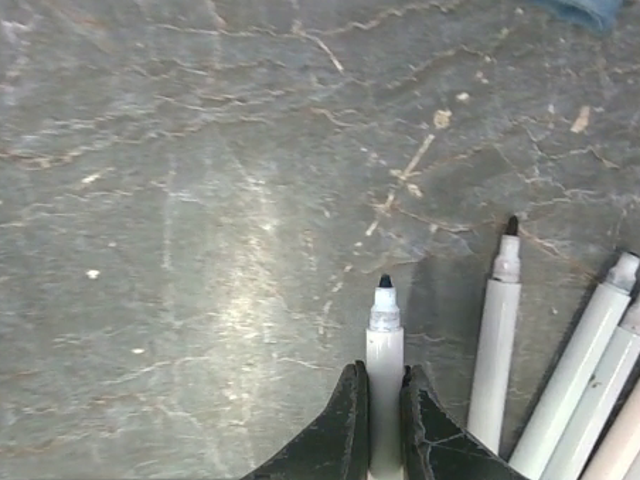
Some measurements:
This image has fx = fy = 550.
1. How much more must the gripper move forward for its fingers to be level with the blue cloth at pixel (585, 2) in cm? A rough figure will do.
5 cm.
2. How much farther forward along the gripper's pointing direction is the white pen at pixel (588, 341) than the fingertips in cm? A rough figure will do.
1 cm.
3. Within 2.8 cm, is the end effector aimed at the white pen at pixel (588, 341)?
No.
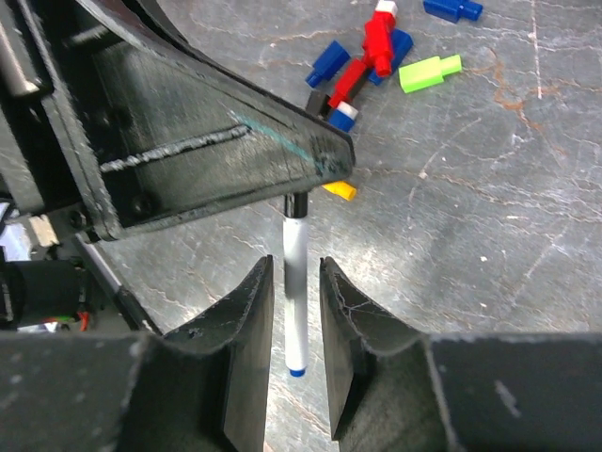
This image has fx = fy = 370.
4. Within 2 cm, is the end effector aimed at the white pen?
No.
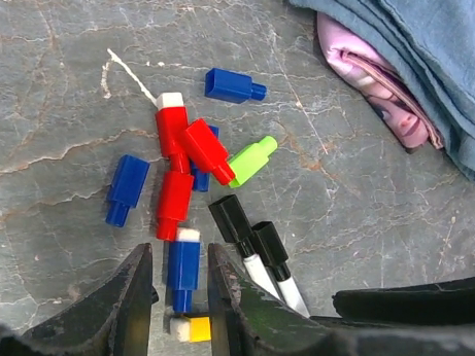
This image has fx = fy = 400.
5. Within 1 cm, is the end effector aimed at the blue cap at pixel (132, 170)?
No.
